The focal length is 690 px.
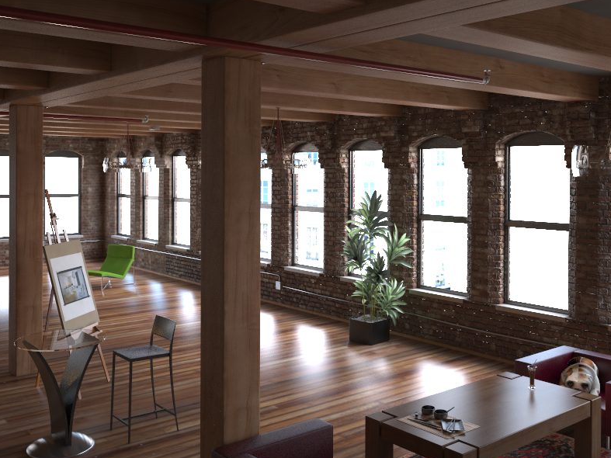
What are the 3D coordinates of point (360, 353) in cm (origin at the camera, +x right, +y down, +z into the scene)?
(71, 160, 897)

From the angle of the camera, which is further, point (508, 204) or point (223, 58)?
point (508, 204)

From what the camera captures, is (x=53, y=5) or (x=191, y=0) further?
(x=191, y=0)

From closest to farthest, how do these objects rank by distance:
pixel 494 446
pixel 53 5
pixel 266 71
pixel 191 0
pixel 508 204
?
pixel 53 5 → pixel 191 0 → pixel 494 446 → pixel 266 71 → pixel 508 204

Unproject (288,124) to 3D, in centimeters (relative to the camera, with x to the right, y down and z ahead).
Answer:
(-29, -179, 1169)

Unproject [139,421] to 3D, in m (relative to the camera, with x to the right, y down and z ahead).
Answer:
(-1.55, 1.79, 6.65)

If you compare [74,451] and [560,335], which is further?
[560,335]

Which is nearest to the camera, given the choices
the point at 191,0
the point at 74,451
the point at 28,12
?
the point at 28,12

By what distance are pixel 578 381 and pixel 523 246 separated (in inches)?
107

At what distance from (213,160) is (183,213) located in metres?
10.8

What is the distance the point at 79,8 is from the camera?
3776mm

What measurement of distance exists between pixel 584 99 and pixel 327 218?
4849 mm

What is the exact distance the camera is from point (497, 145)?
841 cm

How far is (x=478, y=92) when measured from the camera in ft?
27.3

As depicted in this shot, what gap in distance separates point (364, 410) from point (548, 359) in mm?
1829

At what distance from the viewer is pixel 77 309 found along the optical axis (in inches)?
296

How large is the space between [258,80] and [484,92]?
466cm

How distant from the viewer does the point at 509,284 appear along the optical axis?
28.3 ft

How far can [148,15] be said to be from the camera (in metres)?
4.03

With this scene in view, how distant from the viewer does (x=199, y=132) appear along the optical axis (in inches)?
553

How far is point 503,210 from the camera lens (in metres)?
8.57

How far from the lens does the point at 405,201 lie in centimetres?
972

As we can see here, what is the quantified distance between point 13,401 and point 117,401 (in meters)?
1.05
